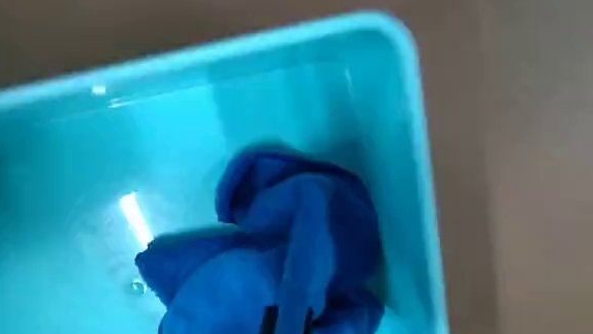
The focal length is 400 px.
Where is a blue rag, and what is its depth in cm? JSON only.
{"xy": [299, 251], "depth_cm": 15.6}
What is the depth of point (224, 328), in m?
0.17
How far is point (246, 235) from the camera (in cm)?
20.1
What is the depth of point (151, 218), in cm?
23.5
